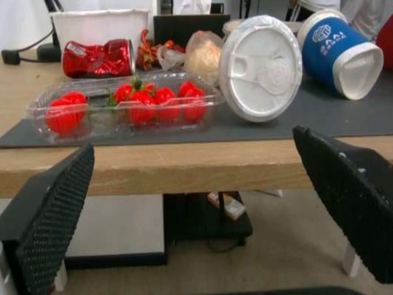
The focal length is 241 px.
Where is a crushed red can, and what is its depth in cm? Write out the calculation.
Position in the image: (98, 58)
Edge pixels: (62, 60), (131, 57)
Apparent size = √((131 − 62)² + (60 − 57)²) = 69 px
Real size ≈ 12.4 cm
Distance from the camera = focal length × real size ÷ apparent size = 241 × 12.4 ÷ 69 = 43.3 cm
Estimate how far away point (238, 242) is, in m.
1.16
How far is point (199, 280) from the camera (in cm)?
100.1
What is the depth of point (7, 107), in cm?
32.5
